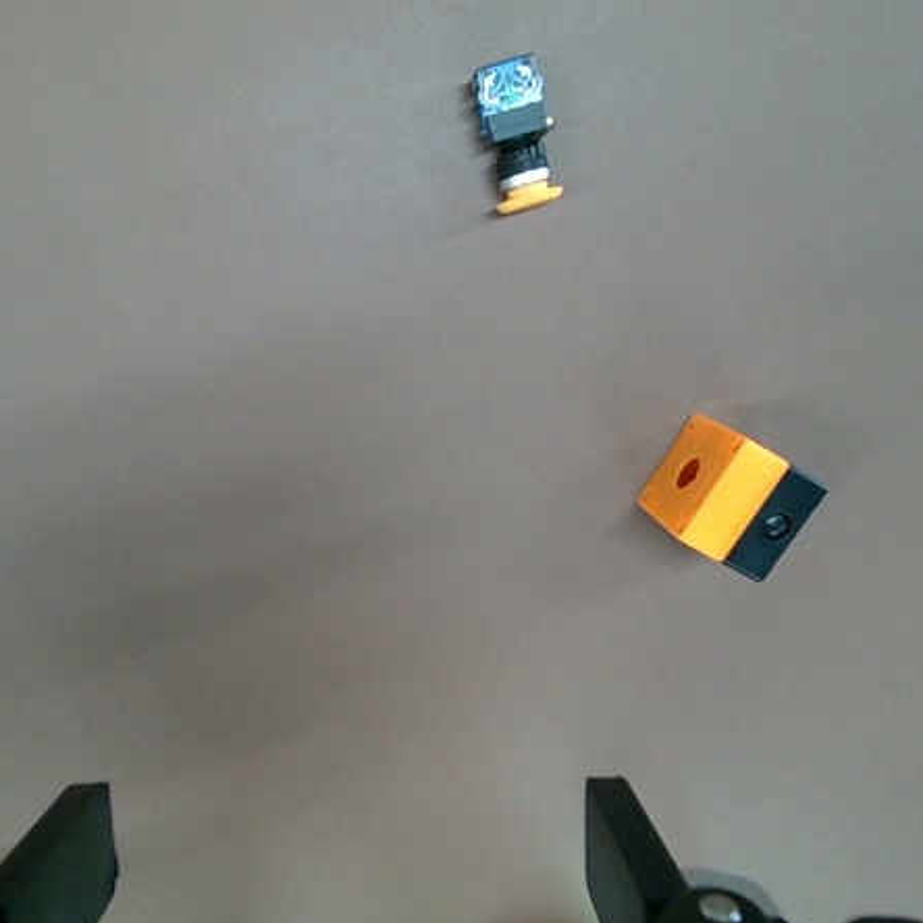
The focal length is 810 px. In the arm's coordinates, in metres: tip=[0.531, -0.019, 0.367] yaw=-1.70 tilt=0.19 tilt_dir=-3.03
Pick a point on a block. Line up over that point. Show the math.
Block: pixel (722, 493)
Spot straight below the gripper: (351, 424)
Gap right in the image: about 0.217 m
Gap up in the image: about -0.032 m
Image right, in the arm's axes = (cos(yaw), sin(yaw)) = (cos(-1.70), sin(-1.70)) = (-0.129, -0.992)
Image up, in the arm's axes = (-sin(yaw), cos(yaw)) = (0.992, -0.129)
Move = gap right * image right + gap up * image up = 0.217 * (-0.129, -0.992) + (-0.032) * (0.992, -0.129) = (-0.060, -0.211) m
New position = tip + move = (0.531, -0.019) + (-0.060, -0.211) = (0.471, -0.230) m
Length of the move = sqrt((-0.060)^2 + (-0.211)^2) = 0.219 m
Lined up before the move (within 0.02 m)? 0.219 >= 0.02, so no
